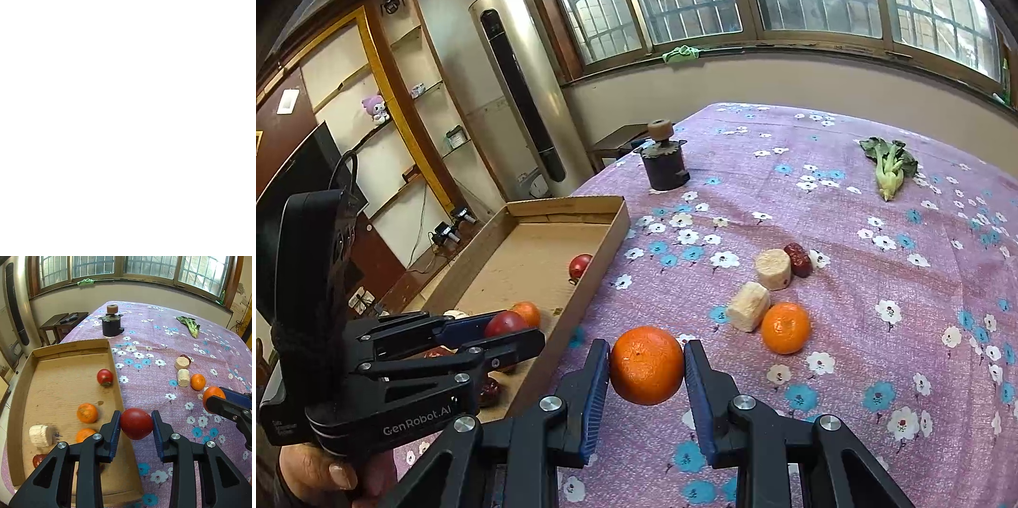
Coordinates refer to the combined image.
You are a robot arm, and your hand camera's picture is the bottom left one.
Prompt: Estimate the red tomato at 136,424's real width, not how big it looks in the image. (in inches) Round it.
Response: 1 inch or so.

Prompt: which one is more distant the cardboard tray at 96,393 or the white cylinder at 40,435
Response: That's the cardboard tray.

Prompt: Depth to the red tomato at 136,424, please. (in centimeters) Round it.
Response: I'd estimate 10 centimeters.

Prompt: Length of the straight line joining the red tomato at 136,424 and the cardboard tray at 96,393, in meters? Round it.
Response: Best guess: 0.13 meters.

